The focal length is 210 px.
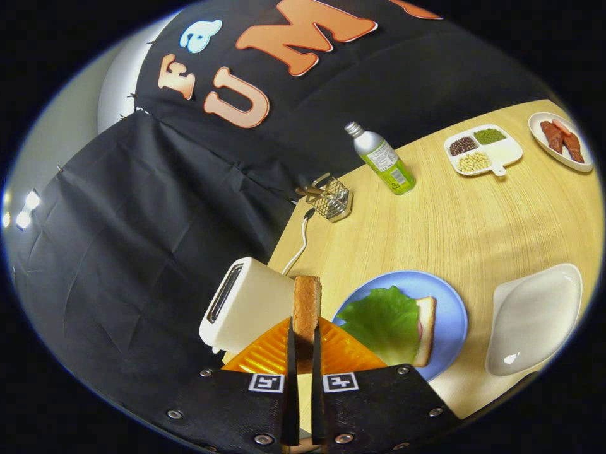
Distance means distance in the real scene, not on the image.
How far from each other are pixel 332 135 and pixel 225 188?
69.2 cm

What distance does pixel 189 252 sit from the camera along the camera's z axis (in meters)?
0.893

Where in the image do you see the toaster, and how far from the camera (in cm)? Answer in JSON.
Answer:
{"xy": [245, 307], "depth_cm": 33.0}

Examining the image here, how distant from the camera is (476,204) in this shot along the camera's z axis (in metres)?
0.237

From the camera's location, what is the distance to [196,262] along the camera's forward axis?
2.923 ft

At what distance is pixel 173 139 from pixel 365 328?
57.22 inches

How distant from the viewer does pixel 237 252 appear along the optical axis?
3.337 ft

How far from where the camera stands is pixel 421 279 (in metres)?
0.229

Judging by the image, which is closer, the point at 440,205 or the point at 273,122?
the point at 440,205

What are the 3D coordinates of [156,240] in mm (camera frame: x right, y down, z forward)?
(-724, 68, 836)

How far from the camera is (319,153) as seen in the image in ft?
2.744

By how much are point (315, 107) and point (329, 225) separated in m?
0.468

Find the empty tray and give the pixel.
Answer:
(536, 315)

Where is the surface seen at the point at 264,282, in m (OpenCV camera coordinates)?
(-0.074, 0.119, 0.373)

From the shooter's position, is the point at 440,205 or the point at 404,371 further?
the point at 440,205

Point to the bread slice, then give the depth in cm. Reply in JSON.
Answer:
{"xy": [307, 303], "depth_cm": 13.6}

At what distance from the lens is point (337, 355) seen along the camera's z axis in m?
0.087

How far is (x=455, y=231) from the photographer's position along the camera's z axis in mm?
250

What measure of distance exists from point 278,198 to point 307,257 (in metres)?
0.699

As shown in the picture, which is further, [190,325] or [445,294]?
[190,325]

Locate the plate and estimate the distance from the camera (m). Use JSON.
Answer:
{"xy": [454, 315], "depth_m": 0.165}
